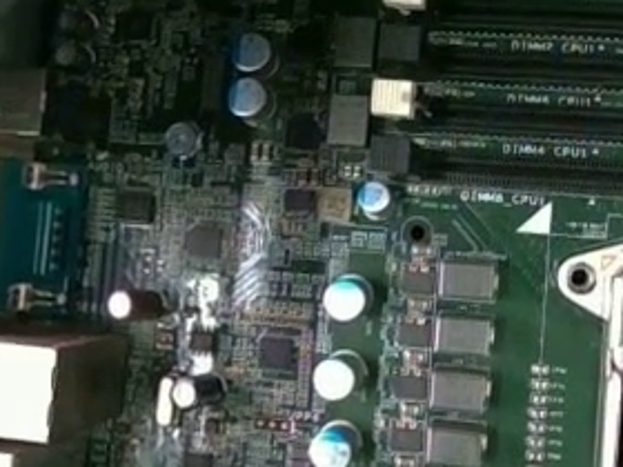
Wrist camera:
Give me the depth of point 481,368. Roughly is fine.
16 cm

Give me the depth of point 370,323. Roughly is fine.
17 cm

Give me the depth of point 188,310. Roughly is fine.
17 cm

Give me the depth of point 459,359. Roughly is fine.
17 cm

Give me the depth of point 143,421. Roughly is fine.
18 cm

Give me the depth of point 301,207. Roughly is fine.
17 cm

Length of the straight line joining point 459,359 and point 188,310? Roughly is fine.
5 cm

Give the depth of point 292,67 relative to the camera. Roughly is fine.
17 cm

